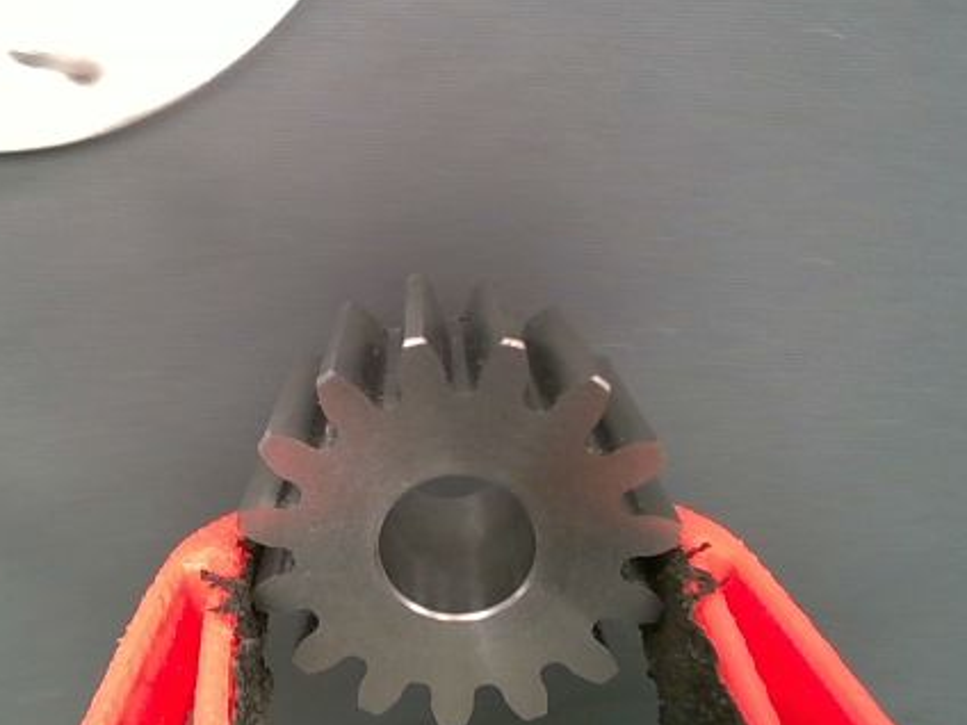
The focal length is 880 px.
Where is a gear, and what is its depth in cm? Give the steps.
Location: (448, 436)
Edges: (260, 453), (633, 558)
Size in pixels = √((633 - 260)² + (558 - 453)²) = 387 px
True size ≈ 3.6 cm
Distance from the camera = focal length × true size / size in pixels = 880 × 3.6 / 387 = 8.2 cm
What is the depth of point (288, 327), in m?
0.156
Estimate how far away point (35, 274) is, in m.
0.155
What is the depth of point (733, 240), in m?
0.152
